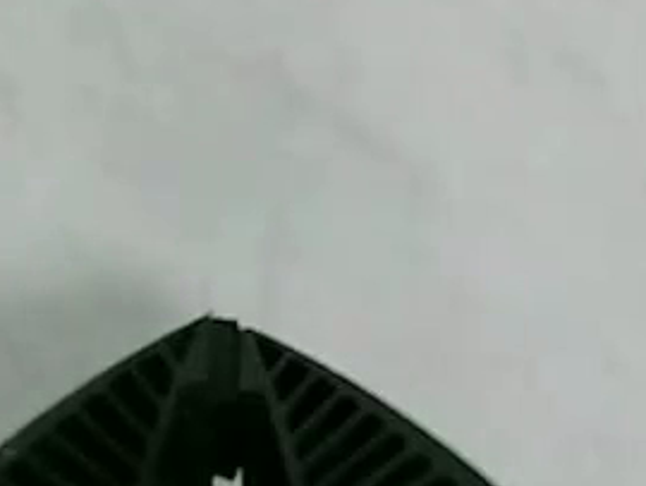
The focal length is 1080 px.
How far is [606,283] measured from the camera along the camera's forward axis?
13.8cm

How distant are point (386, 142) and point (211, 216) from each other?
0.081 feet

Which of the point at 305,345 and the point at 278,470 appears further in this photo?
the point at 305,345

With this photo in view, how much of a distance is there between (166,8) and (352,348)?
0.051 metres

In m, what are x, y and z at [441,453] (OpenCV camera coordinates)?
(0.011, 0.020, 0.105)

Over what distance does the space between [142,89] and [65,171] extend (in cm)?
1.5

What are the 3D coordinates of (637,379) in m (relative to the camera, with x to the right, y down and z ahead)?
(0.039, 0.017, 0.137)

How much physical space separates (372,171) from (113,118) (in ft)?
0.114

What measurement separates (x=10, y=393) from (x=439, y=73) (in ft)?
0.227

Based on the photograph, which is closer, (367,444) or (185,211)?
(367,444)

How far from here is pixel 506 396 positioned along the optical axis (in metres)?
0.137

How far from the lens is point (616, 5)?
14.0cm

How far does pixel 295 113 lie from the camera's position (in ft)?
0.461

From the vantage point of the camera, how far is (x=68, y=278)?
5.50 inches

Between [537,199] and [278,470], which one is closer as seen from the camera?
[278,470]

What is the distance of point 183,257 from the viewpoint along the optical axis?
0.458ft

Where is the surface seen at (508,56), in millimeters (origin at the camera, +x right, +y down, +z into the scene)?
(24, -24, 140)

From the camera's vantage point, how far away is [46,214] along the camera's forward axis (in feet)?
0.461

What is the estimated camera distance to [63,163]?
0.463 ft

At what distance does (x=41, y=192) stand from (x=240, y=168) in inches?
1.04

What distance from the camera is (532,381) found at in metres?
0.137
